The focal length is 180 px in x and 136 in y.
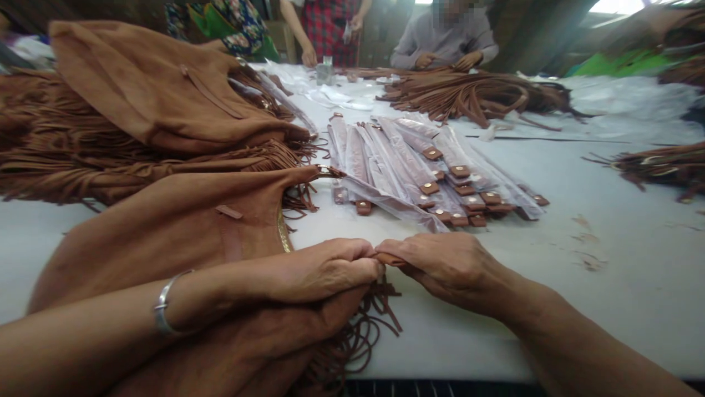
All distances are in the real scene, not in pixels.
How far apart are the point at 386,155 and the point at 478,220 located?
21.8 cm

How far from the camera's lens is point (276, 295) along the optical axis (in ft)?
0.40

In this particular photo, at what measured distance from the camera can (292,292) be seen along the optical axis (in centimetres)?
12.3

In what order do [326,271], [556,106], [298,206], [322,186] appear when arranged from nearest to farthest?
1. [326,271]
2. [298,206]
3. [322,186]
4. [556,106]

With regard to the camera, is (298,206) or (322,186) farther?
(322,186)

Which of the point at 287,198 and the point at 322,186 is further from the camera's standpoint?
the point at 322,186

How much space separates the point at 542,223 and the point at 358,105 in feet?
2.29

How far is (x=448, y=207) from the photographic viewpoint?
0.28m

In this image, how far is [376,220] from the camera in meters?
0.29

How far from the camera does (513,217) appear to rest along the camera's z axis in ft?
1.07

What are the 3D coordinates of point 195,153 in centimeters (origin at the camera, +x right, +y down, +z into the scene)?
(-23.9, -9.0, 25.8)

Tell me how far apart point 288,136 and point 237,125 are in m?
0.11

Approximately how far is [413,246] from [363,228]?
0.14 meters

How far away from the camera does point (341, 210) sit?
0.30 m

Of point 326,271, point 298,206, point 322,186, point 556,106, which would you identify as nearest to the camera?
point 326,271

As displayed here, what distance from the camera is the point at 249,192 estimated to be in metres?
0.24

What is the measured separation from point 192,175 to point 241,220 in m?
0.10

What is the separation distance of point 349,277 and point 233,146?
306 mm

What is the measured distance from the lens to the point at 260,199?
9.57 inches

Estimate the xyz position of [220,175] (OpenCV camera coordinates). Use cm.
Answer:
(-17.7, -4.1, 22.7)

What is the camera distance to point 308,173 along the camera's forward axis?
0.28 m

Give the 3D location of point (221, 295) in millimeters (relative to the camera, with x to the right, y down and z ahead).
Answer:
(-94, 93, 122)
